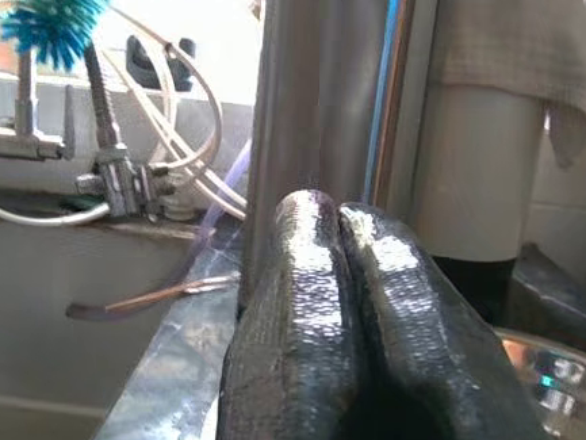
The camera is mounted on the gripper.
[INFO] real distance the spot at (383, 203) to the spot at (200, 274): 19 centimeters
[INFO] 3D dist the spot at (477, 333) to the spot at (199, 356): 28 centimeters
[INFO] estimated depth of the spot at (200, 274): 44 centimeters
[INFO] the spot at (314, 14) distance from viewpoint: 31 centimeters
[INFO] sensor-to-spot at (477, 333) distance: 6 centimeters
